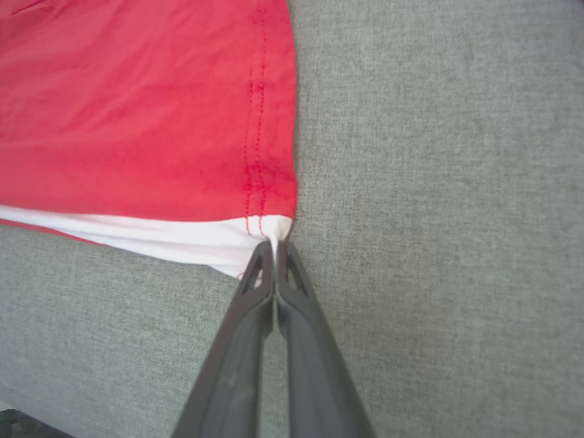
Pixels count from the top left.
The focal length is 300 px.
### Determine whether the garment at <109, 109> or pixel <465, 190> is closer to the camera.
pixel <465, 190>

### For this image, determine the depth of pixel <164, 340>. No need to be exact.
around 110 mm

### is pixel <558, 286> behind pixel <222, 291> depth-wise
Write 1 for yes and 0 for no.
0

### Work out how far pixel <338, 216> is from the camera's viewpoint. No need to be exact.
around 101 mm

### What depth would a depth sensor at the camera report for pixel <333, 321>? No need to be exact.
around 96 mm

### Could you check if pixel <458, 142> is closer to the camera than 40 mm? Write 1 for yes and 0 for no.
0

